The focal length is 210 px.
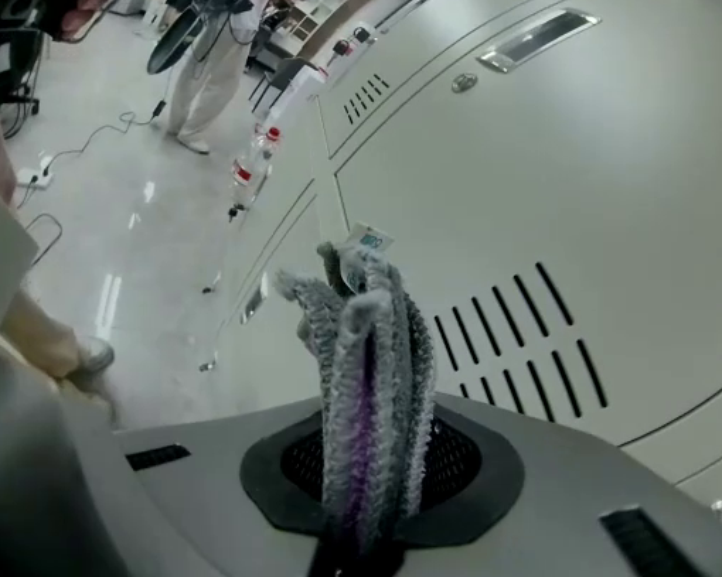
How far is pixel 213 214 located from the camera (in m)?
1.13

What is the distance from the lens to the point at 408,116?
0.467ft

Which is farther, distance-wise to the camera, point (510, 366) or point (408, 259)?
point (408, 259)

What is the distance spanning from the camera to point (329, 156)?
0.23 metres

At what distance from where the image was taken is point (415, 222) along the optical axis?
0.12m

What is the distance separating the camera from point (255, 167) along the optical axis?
1.22 meters

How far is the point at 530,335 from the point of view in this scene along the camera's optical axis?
70 mm

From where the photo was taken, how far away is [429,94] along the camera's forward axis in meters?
0.13

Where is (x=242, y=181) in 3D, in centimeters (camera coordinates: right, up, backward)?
(-76.5, 67.2, -120.9)

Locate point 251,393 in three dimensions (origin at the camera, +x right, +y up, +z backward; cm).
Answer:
(-17.2, -16.1, -29.8)

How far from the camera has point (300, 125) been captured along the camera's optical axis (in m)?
0.35

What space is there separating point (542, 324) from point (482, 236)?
0.05m

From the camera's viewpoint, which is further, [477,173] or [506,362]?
[477,173]

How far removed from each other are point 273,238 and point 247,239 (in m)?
0.19

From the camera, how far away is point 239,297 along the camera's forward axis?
0.41 meters

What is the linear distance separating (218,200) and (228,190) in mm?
143

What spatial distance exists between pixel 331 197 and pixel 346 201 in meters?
0.03

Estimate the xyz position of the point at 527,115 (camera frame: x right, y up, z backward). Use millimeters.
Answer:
(88, 96, -76)

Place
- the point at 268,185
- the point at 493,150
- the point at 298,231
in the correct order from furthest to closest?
the point at 268,185, the point at 298,231, the point at 493,150

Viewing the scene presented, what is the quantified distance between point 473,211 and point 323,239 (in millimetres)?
136

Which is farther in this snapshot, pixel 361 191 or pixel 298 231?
pixel 298 231

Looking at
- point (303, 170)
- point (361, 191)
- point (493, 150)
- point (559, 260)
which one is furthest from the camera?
point (303, 170)

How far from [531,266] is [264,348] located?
11.59 inches
